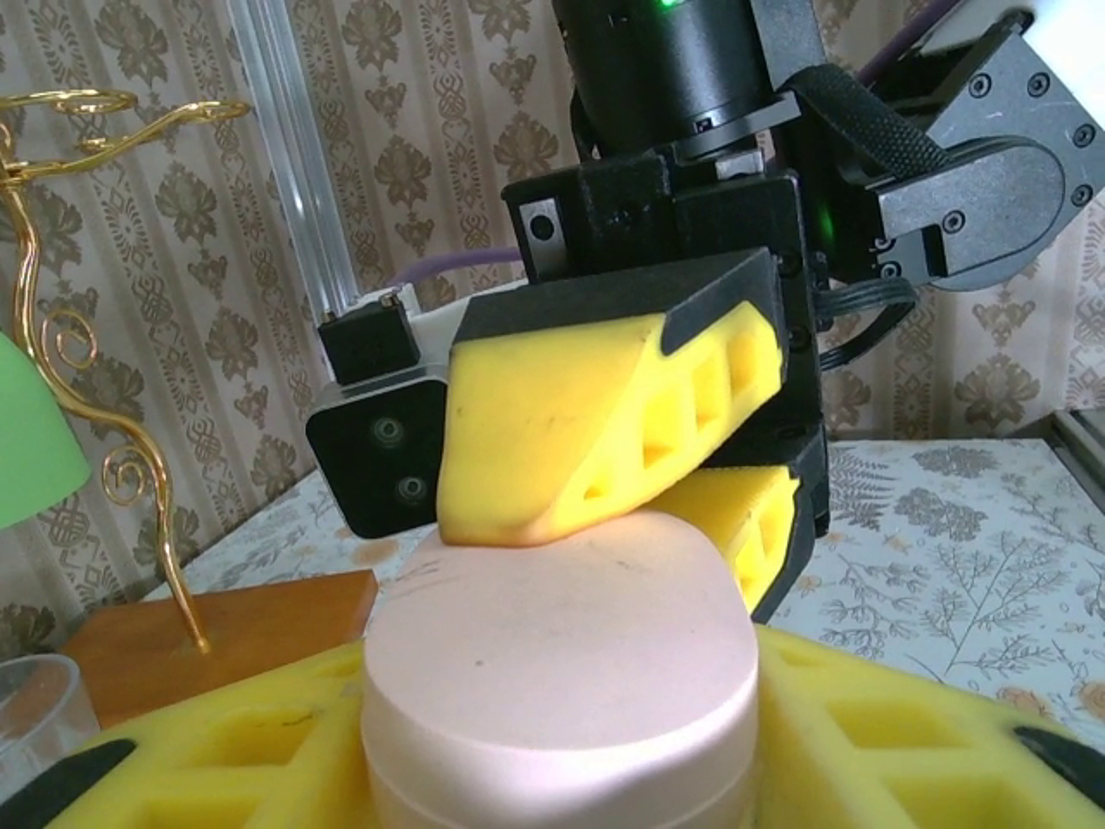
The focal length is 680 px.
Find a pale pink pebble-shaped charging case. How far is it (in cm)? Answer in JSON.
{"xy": [565, 683], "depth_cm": 6.0}
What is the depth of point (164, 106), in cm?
59.9
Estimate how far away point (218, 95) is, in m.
0.654
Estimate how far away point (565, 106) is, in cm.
63.9
